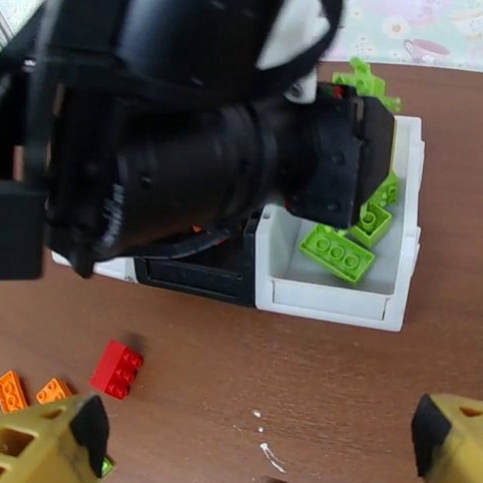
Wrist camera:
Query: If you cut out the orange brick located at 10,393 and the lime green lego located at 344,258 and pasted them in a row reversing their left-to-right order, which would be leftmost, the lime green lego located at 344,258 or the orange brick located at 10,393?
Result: the lime green lego
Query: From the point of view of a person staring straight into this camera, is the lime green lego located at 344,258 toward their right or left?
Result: left
